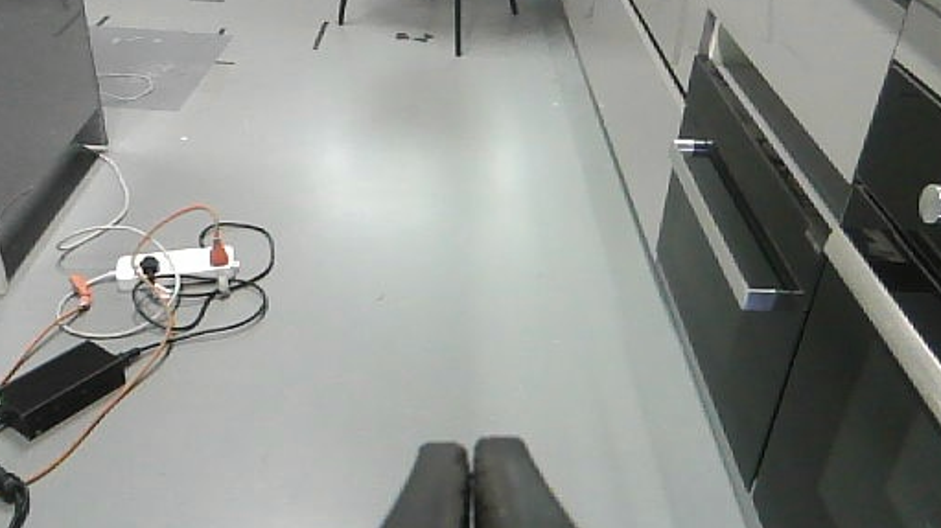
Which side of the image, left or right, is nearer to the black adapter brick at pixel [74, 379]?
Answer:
Left
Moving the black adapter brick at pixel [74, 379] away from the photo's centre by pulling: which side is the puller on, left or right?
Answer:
Left
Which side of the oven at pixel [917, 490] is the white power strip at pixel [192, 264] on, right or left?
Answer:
Left
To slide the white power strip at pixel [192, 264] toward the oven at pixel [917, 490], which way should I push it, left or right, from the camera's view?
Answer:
Right
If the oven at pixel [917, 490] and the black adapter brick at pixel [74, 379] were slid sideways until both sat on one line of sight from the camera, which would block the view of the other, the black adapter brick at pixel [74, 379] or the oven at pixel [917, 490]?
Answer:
The oven
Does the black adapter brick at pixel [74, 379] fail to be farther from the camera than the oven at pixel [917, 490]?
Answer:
No
